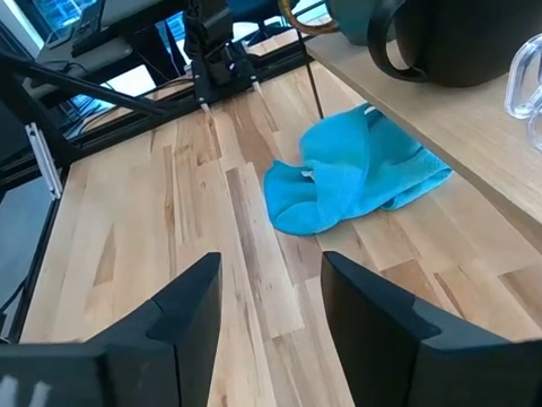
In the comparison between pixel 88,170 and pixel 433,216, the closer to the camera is pixel 433,216.
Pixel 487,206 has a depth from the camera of 15.6 inches.
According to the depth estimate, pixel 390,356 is 2.7 inches from the camera.
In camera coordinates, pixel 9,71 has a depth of 22.9 inches.
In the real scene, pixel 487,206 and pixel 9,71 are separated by 28.5 inches, point to point.
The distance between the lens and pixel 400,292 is 3.2 inches.
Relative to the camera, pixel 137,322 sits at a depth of 2.5 inches.
